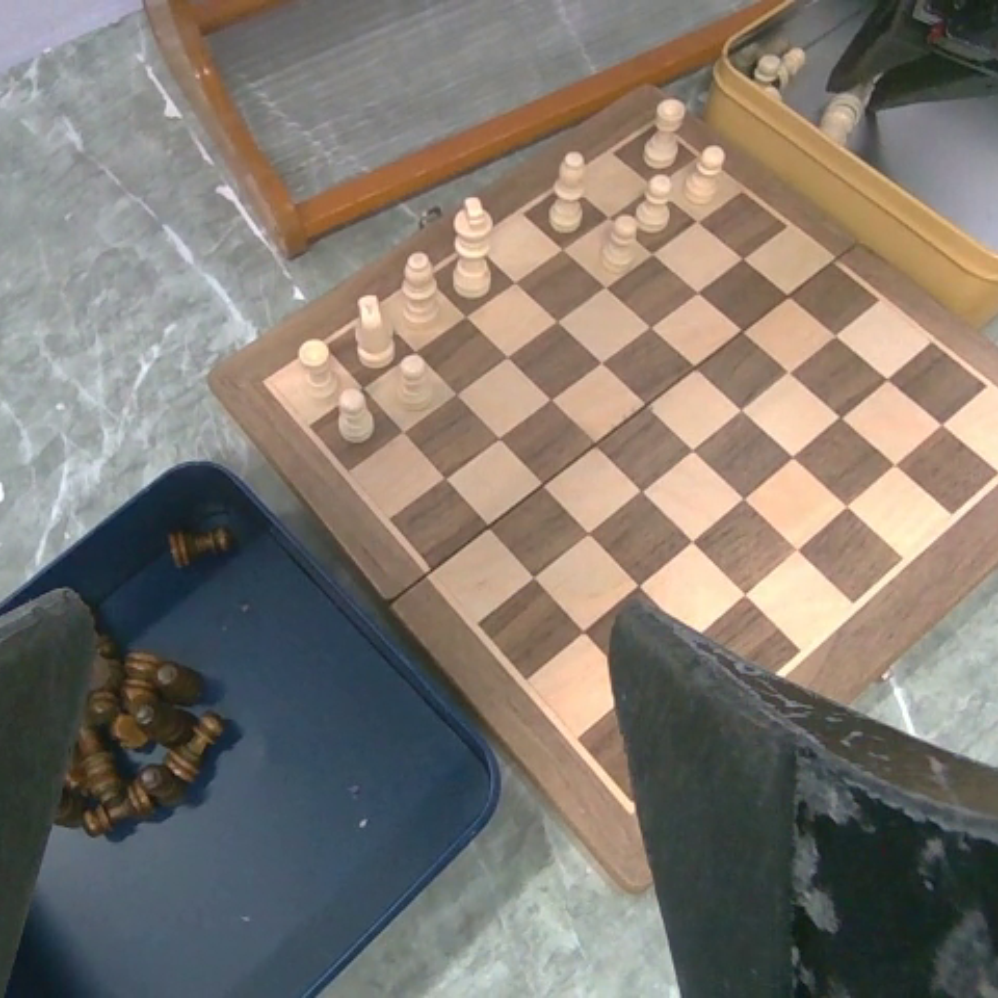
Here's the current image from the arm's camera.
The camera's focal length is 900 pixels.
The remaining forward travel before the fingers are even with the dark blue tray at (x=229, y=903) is 0.8 in.
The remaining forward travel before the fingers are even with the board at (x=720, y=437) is 7.6 in.
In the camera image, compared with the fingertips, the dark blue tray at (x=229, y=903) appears lower.
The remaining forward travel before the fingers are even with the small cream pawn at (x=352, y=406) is 7.6 in.
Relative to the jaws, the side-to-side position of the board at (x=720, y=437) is 6.0 in to the right.
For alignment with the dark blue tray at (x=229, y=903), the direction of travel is left.
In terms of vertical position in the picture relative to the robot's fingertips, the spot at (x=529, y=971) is further down.
